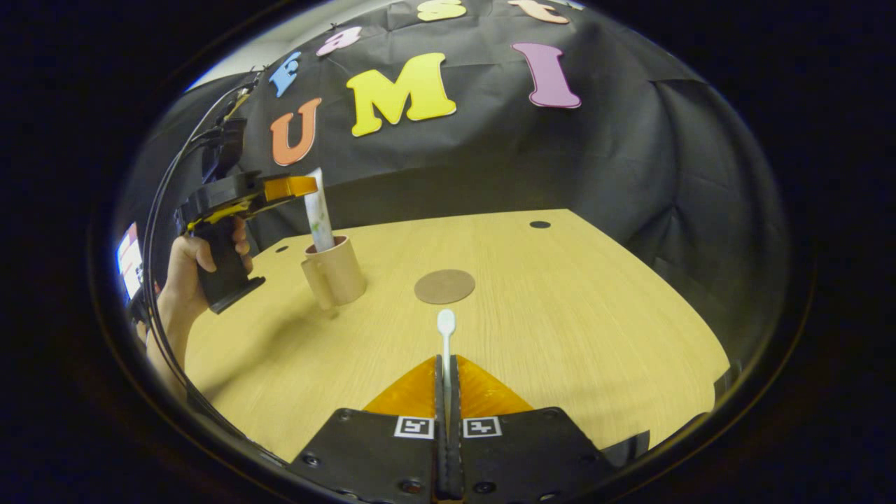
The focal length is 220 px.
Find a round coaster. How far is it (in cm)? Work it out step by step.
Position in the image: (444, 286)
Edges: (414, 291), (475, 282)
Span in pixels = √((475 - 414)² + (291 - 282)²) = 62 px
True span ≈ 8.4 cm
Depth = focal length · true span / span in pixels = 220 · 8.4 / 62 = 29.8 cm
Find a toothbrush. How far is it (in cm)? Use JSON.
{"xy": [446, 330], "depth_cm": 13.9}
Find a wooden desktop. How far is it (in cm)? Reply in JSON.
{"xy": [489, 328], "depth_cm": 21.6}
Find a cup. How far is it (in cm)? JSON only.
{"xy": [334, 270], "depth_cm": 25.8}
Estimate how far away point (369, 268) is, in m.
0.385
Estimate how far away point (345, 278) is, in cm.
27.1
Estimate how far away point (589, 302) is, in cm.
22.3
